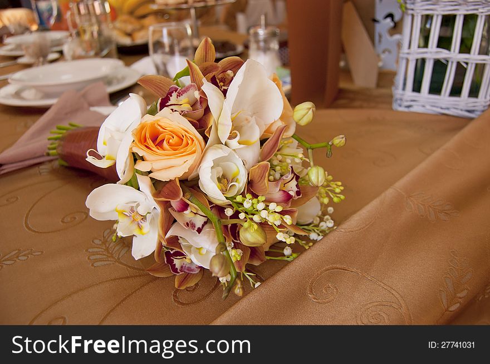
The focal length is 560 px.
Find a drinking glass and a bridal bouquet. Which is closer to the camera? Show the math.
Drinking glass: at (170, 47), depth: about 104.3 cm
Bridal bouquet: at (213, 174), depth: about 59.3 cm
Depths: 59.3 < 104.3
Answer: bridal bouquet
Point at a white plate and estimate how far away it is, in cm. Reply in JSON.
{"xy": [65, 75], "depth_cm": 109.0}
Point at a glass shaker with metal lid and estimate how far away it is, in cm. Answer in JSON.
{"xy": [265, 45], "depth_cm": 111.6}
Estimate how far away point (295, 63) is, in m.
0.969
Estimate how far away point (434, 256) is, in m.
0.620
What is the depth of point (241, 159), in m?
0.600
